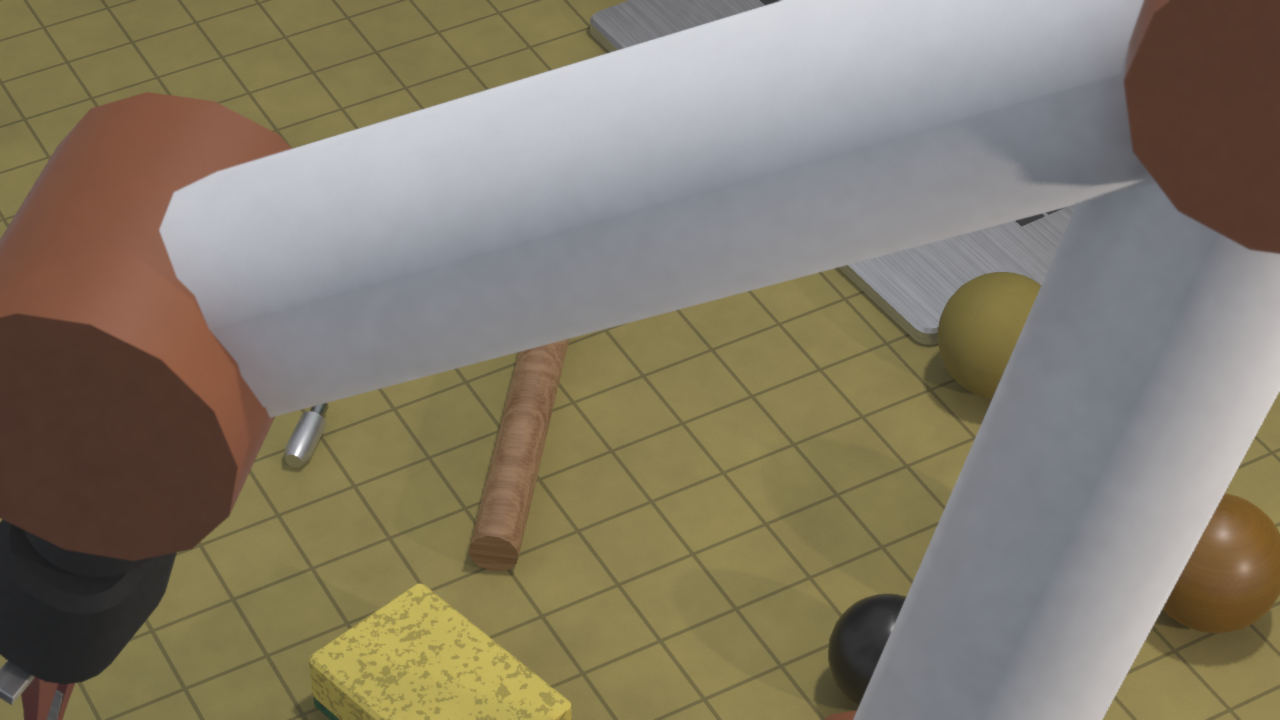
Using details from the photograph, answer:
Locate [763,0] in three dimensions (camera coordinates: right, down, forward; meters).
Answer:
(0.076, -0.222, 1.678)

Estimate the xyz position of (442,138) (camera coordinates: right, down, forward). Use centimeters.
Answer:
(-5.9, -6.6, 80.7)

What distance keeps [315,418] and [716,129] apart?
0.67 meters

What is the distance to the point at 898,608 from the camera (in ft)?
4.08

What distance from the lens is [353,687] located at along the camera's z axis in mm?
1239

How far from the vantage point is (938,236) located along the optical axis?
2.574ft

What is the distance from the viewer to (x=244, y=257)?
820mm

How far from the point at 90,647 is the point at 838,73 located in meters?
0.38

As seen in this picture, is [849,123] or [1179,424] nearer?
[849,123]

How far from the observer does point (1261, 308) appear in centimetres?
78.0

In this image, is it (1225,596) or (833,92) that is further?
(1225,596)

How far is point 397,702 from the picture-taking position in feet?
4.04

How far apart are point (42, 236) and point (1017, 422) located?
1.013 feet

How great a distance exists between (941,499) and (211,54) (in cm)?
56.8

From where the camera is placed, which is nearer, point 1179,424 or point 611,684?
point 1179,424

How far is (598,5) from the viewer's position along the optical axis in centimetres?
169.8

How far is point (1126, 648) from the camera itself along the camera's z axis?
0.90 metres
